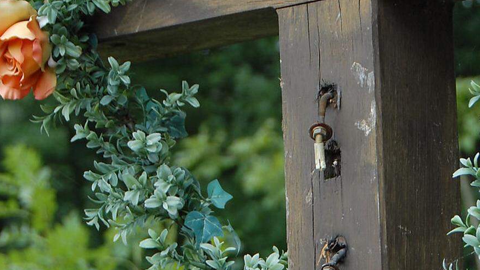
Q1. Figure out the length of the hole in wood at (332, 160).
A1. I'd say 4 cm.

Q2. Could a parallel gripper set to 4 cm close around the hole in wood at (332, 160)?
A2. Yes

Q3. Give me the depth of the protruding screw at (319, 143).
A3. It's 126 cm away.

